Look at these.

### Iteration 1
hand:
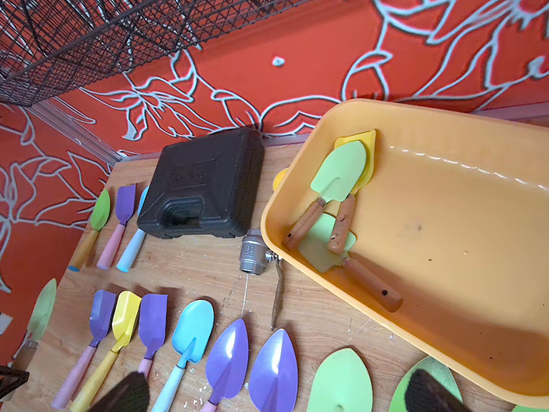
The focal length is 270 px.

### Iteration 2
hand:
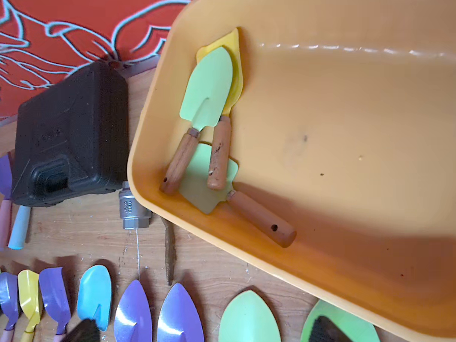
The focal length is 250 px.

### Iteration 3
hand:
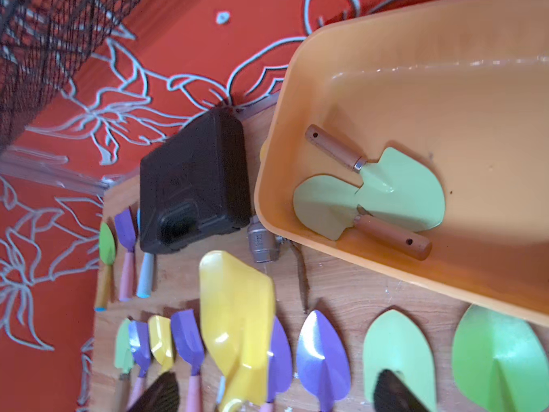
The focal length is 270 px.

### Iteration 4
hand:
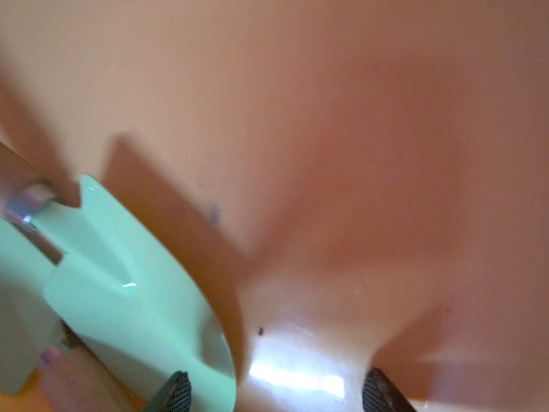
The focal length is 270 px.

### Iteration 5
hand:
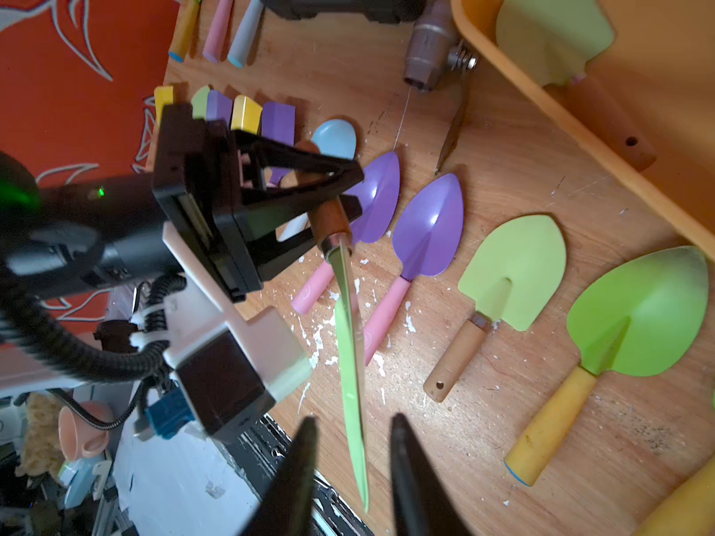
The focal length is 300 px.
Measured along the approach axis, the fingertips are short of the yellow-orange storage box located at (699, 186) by 15.9 cm.
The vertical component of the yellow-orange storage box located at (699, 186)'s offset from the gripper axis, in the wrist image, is 3.5 cm up.
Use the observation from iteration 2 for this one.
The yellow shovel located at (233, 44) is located 32.0 cm from the end effector's fingertips.
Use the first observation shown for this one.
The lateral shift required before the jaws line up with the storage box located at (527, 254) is 27.6 cm right.
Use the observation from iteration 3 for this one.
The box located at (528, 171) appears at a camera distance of 26.0 cm.
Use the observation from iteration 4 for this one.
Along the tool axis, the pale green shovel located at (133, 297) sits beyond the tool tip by 2.7 cm.
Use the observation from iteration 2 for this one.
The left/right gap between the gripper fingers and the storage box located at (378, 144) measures 17.1 cm right.
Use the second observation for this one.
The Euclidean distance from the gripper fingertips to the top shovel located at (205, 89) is 30.0 cm.
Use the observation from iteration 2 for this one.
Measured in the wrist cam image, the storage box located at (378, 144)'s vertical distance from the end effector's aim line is 1.3 cm up.
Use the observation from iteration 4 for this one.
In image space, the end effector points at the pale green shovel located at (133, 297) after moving up.
